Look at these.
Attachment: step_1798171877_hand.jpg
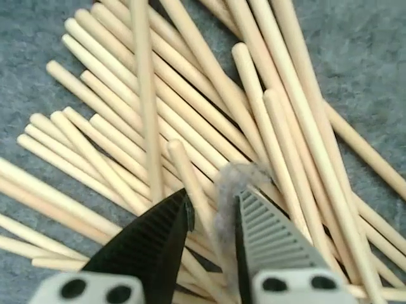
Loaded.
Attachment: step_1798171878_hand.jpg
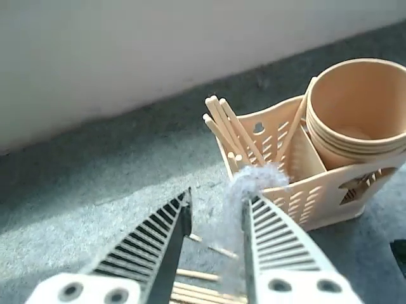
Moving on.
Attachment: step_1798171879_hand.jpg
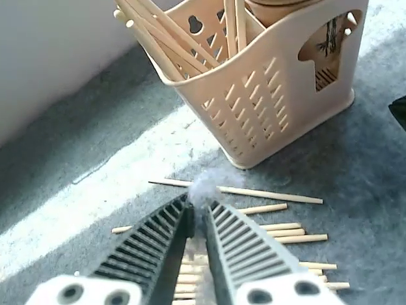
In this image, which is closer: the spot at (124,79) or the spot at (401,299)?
The spot at (401,299).
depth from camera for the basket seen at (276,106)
23.6 cm.
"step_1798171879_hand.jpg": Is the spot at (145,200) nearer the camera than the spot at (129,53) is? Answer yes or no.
Yes.
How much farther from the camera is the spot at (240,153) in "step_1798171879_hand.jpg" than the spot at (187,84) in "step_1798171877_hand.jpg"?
16.6 cm.
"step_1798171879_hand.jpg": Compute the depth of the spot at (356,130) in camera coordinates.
27.8 cm.
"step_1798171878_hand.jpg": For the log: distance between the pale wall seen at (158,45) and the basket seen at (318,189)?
31.2 cm.
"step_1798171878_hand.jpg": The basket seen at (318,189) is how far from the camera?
22.8 cm.
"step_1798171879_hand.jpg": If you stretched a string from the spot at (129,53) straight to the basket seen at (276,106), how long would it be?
30.4 cm.
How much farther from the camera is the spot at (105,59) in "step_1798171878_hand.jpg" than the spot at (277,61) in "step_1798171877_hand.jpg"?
31.5 cm.
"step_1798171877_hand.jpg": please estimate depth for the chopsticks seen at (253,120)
11.2 cm.
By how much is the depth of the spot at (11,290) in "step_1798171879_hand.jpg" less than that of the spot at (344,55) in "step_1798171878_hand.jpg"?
11.2 cm.
